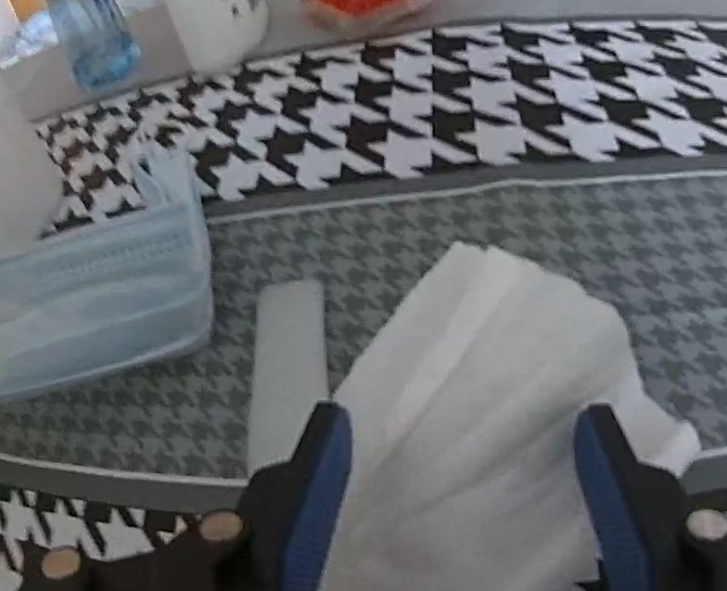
Pixel (233, 424) to pixel (560, 183), how far, in inches?
Answer: Best guess: 5.3 inches.
Is pixel (16, 156) nearer the camera than pixel (161, 20), or is it the reverse?
Answer: Pretty sure it's pixel (16, 156).
How far from the camera would you say pixel (391, 396) is, in inches?
Answer: Somewhere near 5.5 inches.
Judging from the image, how far is pixel (504, 447) from pixel (161, 20), in inches?
Answer: I'd say 16.3 inches.
Order pixel (568, 91) and pixel (504, 447) by distance to the camera: which is closest?
Answer: Pixel (504, 447) is the nearer one.
